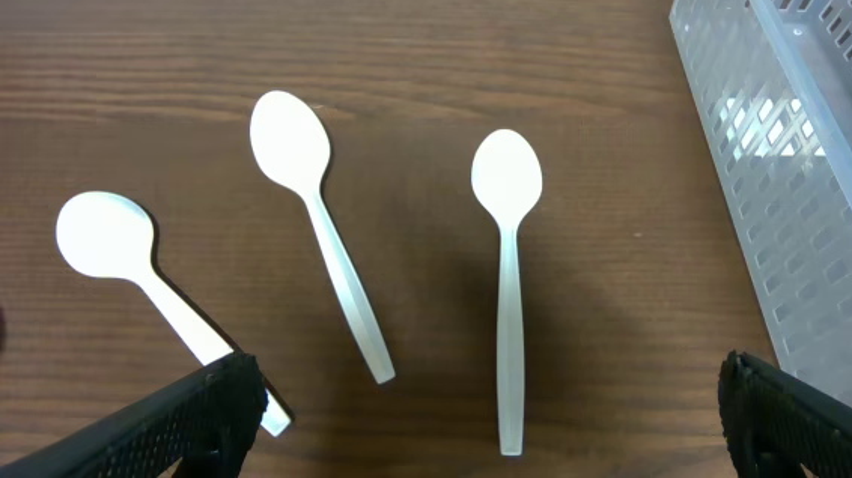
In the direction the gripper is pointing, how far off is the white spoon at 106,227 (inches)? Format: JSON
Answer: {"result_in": 5.3}
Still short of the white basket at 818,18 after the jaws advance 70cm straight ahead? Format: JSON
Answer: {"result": false}
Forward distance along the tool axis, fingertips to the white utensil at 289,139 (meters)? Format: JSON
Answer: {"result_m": 0.181}
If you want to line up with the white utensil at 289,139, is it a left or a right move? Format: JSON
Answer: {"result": "left"}
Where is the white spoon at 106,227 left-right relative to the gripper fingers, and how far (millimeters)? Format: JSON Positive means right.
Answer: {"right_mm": -183}
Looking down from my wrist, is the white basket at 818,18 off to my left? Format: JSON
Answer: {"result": false}
